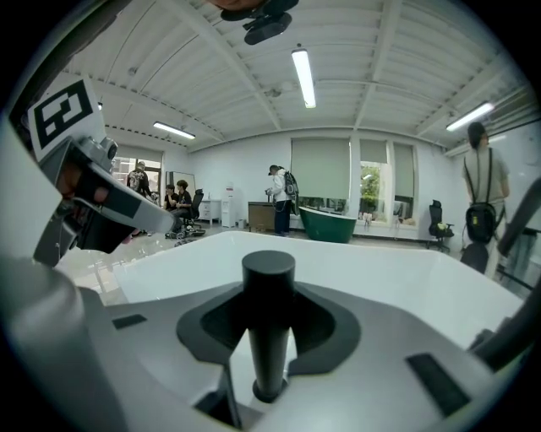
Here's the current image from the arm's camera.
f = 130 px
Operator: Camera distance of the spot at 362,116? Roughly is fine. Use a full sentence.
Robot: As far as I can tell, the spot at 362,116 is 1.9 m from the camera.
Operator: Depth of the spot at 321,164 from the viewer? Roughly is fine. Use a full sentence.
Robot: Relative to the camera, the spot at 321,164 sits at a depth of 3.0 m.
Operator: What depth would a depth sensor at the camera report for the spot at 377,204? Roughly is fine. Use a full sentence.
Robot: The spot at 377,204 has a depth from the camera of 2.7 m.
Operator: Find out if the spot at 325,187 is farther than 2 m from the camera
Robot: yes
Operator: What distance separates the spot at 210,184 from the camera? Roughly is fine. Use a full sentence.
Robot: As far as I can tell, the spot at 210,184 is 4.1 m from the camera.
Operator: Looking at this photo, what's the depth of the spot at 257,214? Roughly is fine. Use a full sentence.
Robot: Measured from the camera, the spot at 257,214 is 3.1 m away.
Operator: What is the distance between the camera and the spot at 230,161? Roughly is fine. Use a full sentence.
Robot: The photo places the spot at 230,161 at a depth of 3.7 m.
